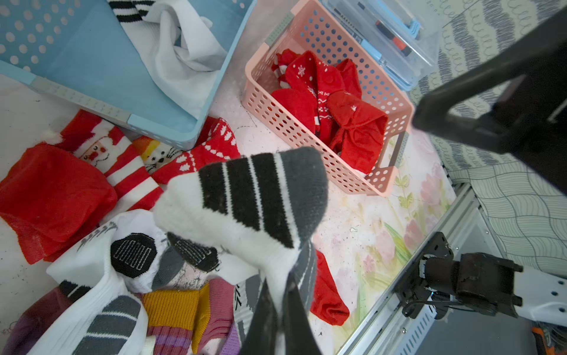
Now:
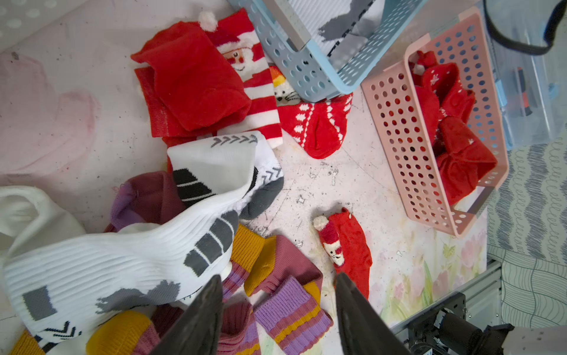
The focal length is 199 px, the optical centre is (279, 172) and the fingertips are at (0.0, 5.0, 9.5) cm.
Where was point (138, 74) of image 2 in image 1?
[1, 215]
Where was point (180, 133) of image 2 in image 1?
[58, 247]
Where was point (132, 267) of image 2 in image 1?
out of view
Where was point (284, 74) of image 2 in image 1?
[154, 139]
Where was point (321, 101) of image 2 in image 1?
[197, 145]
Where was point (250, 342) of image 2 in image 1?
out of view
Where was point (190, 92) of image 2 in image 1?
[54, 206]
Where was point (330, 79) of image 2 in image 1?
[164, 137]
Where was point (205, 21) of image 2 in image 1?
[47, 138]
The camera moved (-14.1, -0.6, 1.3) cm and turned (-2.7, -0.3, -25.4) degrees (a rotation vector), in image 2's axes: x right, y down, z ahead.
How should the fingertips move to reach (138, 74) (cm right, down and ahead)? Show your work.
Same point in image 1: (1, 215)
Lens distortion: small
Without the rotation = (1, 215) rotated by (2.7, 0.3, 25.4) degrees = (13, 83)
Disparity in x = 13 - 138 = -125 px
Pixels from centre = 13 - 279 = -266 px
Depth = (focal length × move right - pixels from centre × move ahead) / disparity = (199 × (-14.1) - (-266) × 1.3) / (-125) = (-2805.9 - (-345.8)) / (-125) = -2460.1 / (-125) = 19.7 cm
Right of the camera ≈ -14.0 cm
Down from the camera ≈ -9.1 cm
Offset = (right, down, depth) - fingertips = (-14.0, -9.1, 19.7) - (0.0, 5.0, 9.5) = (-14.0, -14.1, 10.2) cm
Between the fingers? no
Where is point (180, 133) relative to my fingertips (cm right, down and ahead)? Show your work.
Same point in image 1: (58, 247)
Lens distortion: small
Without the rotation = (58, 247) rotated by (2.7, 0.3, 25.4) degrees = (53, 136)
Disparity in x = 53 - 180 = -127 px
Pixels from centre = 53 - 279 = -226 px
Depth = (focal length × move right - pixels from centre × move ahead) / disparity = (199 × (-14.1) - (-226) × 1.3) / (-127) = (-2805.9 - (-293.8)) / (-127) = -2512.1 / (-127) = 19.8 cm
Right of the camera ≈ -9.8 cm
Down from the camera ≈ -3.7 cm
Offset = (right, down, depth) - fingertips = (-9.8, -3.7, 19.8) - (0.0, 5.0, 9.5) = (-9.8, -8.7, 10.3) cm
Between the fingers? no
